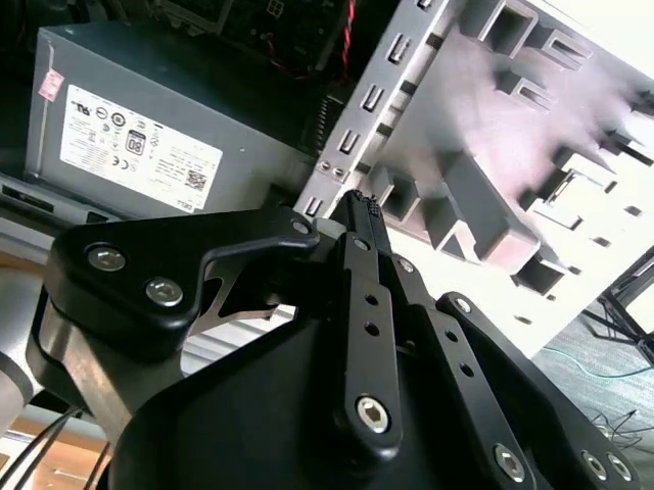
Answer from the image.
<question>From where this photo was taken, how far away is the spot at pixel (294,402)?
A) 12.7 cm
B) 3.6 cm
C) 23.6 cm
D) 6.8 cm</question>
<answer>D</answer>
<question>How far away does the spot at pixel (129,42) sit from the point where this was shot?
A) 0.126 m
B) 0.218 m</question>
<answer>B</answer>
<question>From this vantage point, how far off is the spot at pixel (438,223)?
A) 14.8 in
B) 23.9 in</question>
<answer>A</answer>
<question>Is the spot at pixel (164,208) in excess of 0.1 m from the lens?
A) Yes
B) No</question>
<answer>A</answer>
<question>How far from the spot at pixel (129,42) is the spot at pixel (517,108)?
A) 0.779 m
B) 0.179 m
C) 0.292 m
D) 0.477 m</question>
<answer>C</answer>
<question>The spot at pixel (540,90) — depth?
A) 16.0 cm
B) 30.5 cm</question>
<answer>B</answer>
